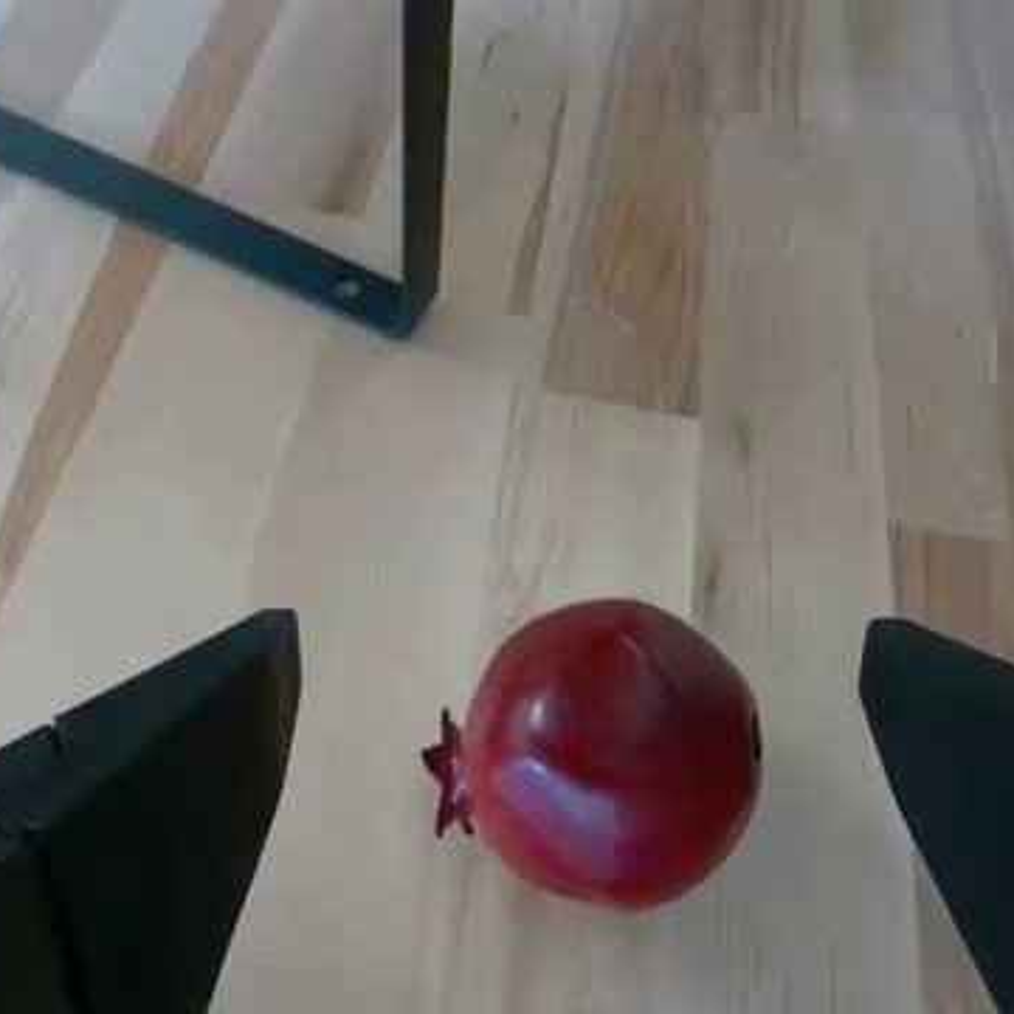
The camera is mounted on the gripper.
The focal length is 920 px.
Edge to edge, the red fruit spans 5 centimeters.
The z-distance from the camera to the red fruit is 13 centimeters.
